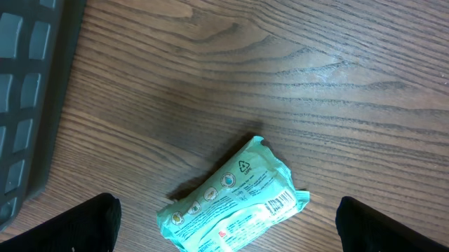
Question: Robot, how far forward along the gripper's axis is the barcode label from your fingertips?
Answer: 77 millimetres

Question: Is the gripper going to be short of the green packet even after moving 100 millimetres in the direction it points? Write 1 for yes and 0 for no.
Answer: 0

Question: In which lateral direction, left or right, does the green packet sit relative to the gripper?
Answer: right

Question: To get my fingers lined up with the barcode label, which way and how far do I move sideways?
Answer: right 50 millimetres

